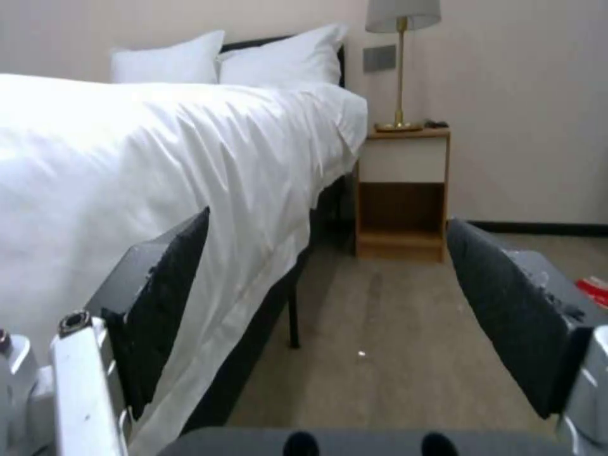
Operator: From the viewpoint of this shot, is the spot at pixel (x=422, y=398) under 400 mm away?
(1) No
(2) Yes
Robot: 1
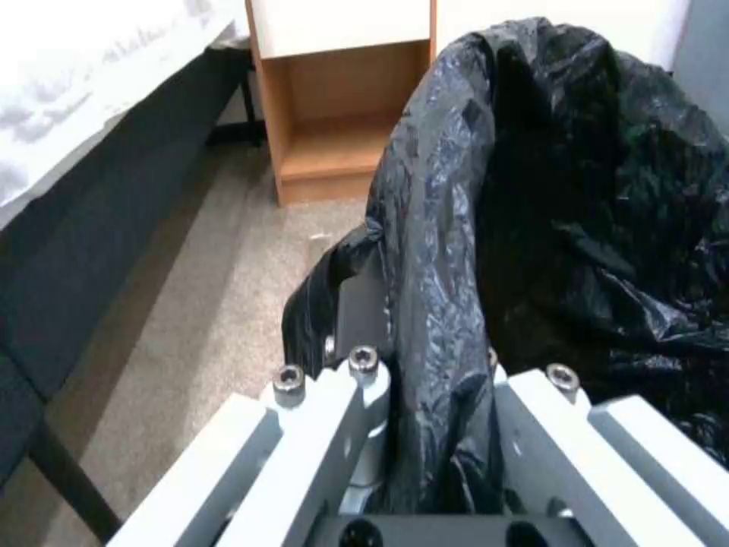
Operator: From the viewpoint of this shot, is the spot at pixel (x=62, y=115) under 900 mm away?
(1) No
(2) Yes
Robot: 2
